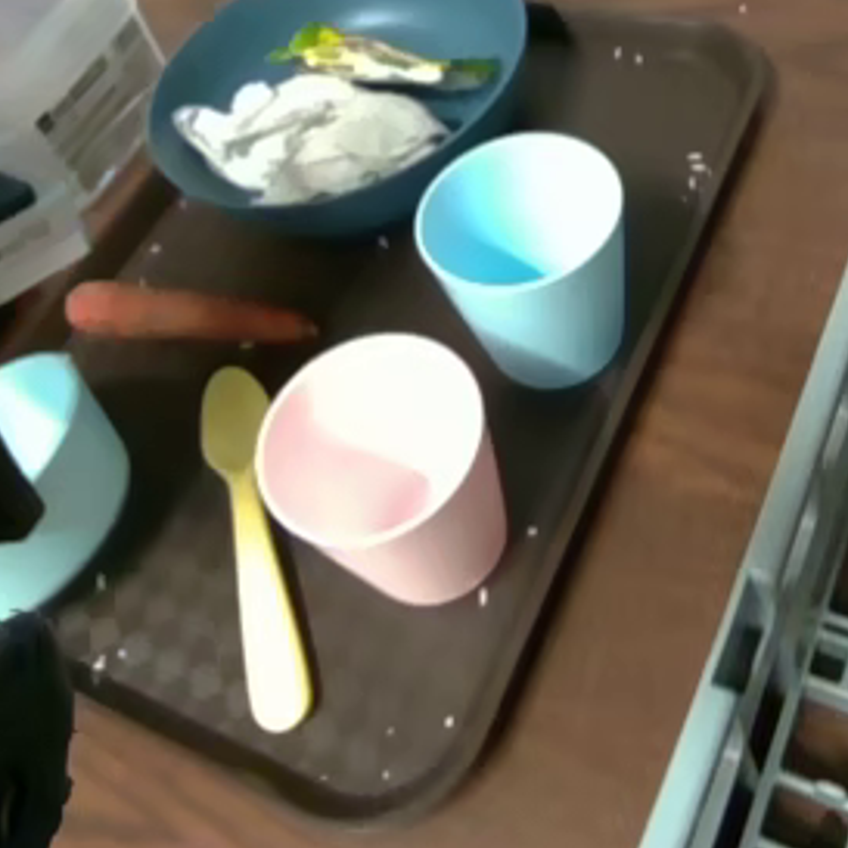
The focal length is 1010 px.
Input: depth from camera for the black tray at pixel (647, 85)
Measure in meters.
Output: Close to 0.515 meters.
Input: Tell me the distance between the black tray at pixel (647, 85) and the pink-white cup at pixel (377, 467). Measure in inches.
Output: I get 10.1 inches.
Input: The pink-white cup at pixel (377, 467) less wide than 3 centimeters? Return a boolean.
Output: false
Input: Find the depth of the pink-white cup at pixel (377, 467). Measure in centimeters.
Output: It's roughly 36.8 centimeters from the lens.
